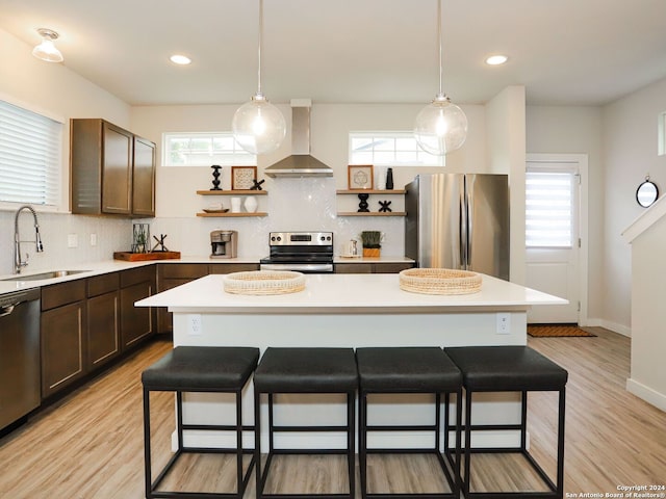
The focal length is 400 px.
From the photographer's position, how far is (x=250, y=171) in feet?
15.7

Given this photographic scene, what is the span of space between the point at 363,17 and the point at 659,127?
3.47 meters

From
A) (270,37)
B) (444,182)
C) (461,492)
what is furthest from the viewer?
(444,182)

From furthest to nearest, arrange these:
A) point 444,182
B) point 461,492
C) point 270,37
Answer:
point 444,182, point 270,37, point 461,492

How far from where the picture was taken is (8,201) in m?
3.01

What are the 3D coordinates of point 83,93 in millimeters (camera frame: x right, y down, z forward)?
(-2475, -1555, 3943)

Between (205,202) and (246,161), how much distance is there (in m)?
0.71

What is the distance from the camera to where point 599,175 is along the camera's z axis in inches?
196

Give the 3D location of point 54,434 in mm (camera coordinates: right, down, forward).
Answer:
(-1670, 1108, 2383)

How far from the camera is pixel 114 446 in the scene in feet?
7.37

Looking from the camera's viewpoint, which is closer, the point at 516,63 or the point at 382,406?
the point at 382,406

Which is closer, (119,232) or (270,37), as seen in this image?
(270,37)

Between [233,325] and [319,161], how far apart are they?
274cm

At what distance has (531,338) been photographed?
446cm

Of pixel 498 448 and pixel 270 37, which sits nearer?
pixel 498 448

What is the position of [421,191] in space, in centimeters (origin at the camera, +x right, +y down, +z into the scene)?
(91, -59, 405)

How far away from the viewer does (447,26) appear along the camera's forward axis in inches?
117

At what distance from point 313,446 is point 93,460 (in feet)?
3.85

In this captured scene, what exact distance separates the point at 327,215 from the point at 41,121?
2.90m

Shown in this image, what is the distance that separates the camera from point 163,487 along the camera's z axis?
1.87 m

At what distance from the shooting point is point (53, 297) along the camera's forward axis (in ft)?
8.77

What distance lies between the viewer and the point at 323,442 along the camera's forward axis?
2.15 metres

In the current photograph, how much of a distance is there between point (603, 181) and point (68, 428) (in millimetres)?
5926
